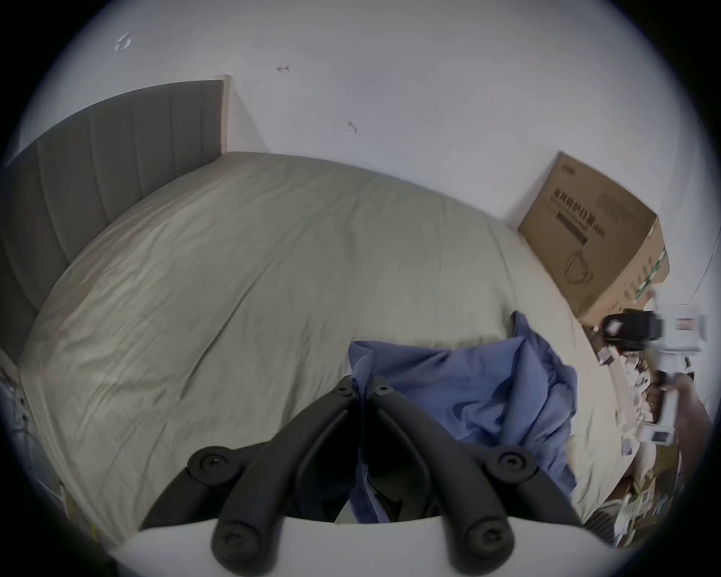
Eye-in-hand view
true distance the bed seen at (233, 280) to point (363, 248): 23 cm
